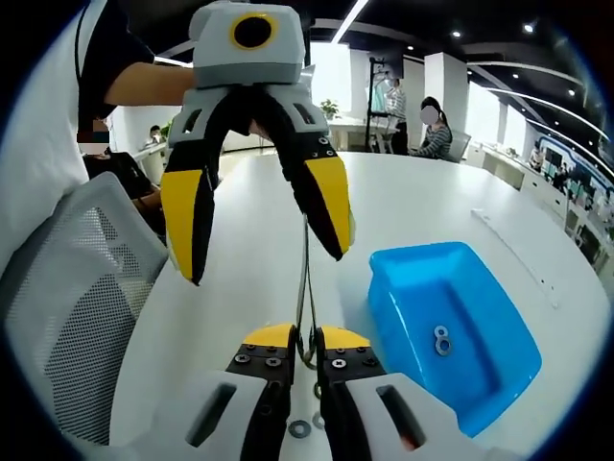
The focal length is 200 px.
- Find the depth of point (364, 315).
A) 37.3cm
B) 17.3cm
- B
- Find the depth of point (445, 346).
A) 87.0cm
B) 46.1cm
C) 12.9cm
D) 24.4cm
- C
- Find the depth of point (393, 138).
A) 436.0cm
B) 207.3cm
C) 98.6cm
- B
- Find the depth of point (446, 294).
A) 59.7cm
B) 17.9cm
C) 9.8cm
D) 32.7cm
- B
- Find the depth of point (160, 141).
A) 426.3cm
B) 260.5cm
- B
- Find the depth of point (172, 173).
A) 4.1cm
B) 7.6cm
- B
